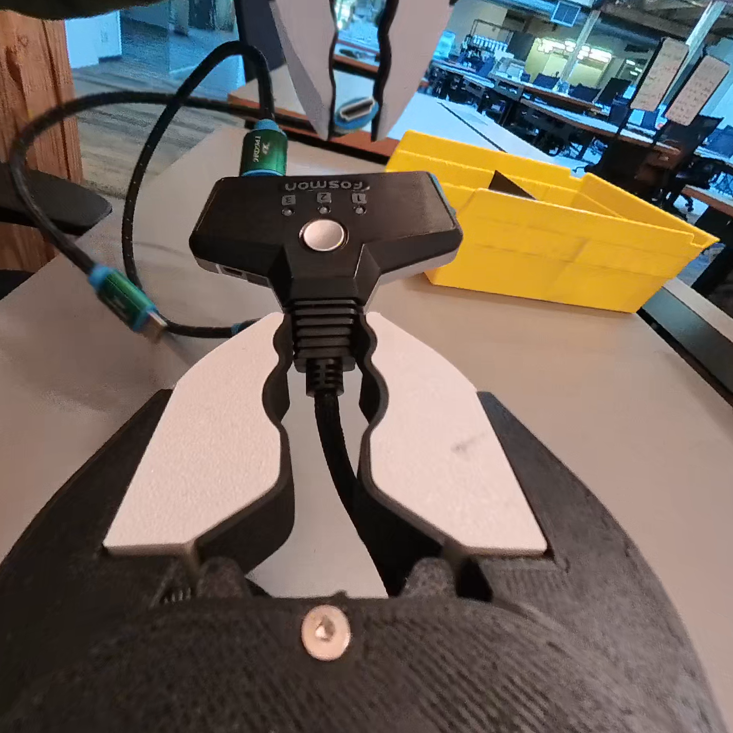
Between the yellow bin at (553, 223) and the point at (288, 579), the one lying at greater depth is the yellow bin at (553, 223).
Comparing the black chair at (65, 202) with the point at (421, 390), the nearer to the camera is the point at (421, 390).
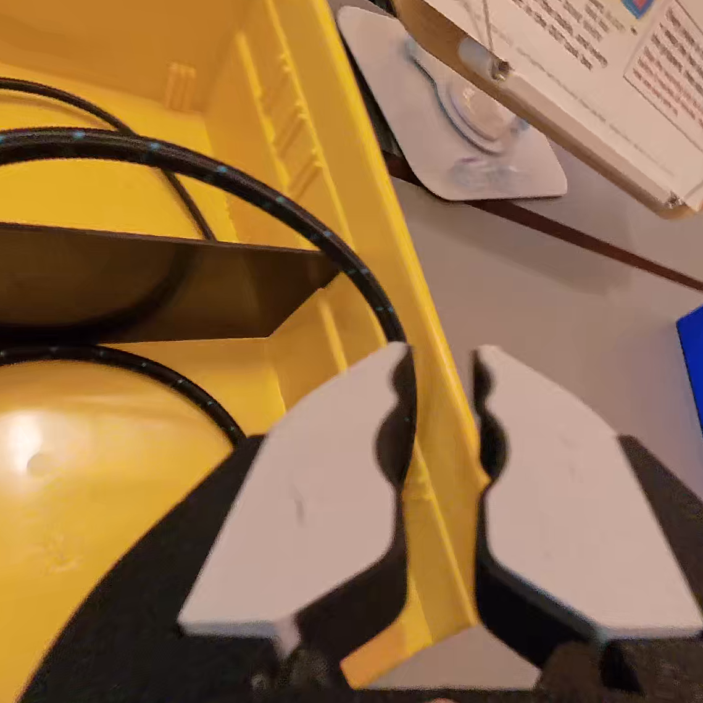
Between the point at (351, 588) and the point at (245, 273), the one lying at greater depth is the point at (245, 273).
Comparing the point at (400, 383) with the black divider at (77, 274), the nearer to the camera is the point at (400, 383).
